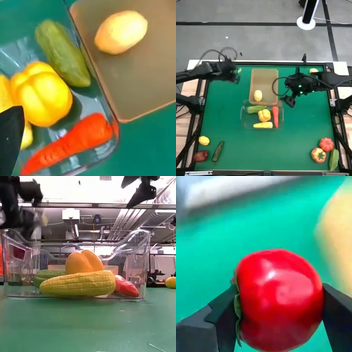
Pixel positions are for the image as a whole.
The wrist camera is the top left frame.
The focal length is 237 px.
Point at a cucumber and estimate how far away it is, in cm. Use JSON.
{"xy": [63, 52], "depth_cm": 33.4}
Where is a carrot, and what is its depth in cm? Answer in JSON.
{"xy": [70, 142], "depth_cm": 31.3}
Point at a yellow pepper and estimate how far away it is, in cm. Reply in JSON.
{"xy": [43, 92], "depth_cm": 28.8}
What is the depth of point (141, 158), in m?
0.325
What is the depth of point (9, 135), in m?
0.090
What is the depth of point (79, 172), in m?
0.325
